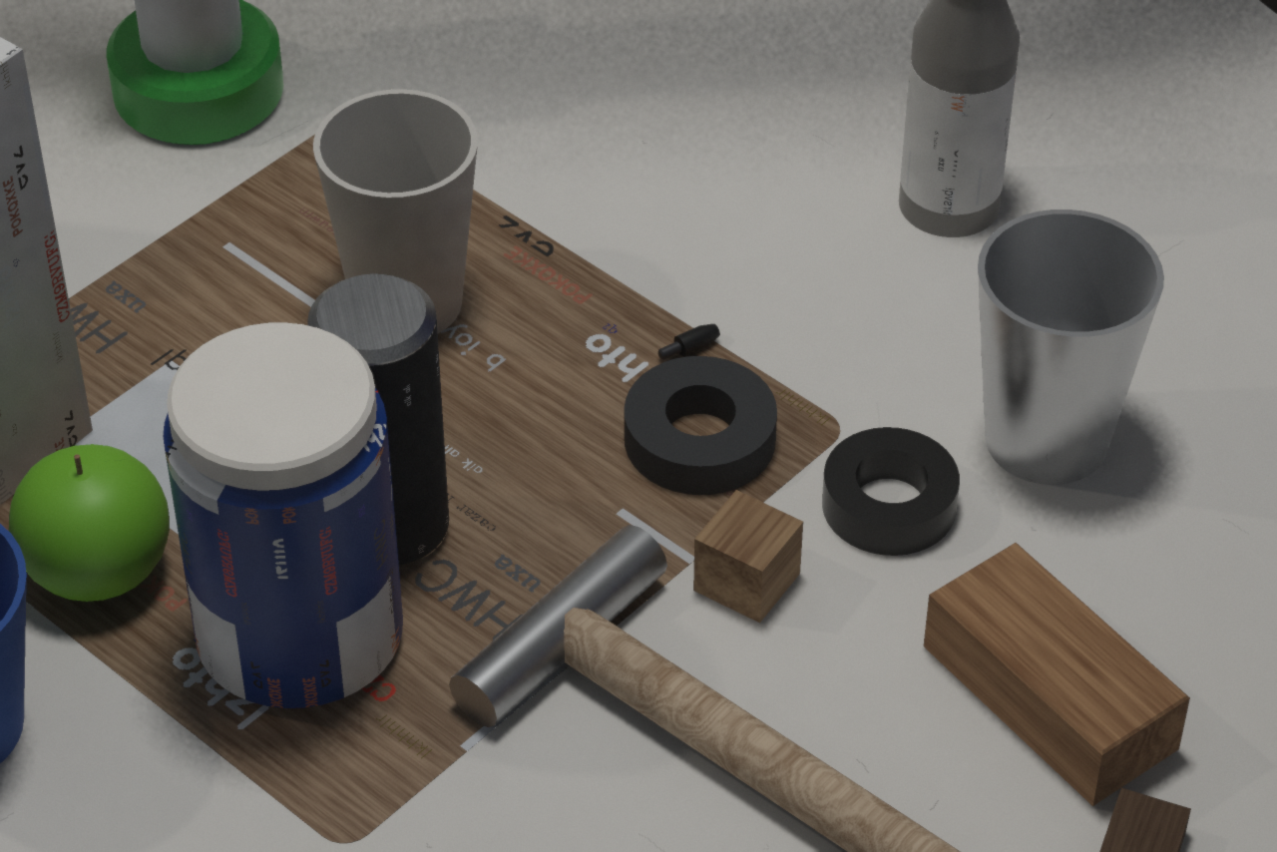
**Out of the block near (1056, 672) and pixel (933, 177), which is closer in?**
block near (1056, 672)

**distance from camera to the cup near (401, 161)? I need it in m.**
1.43

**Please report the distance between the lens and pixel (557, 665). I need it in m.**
1.28

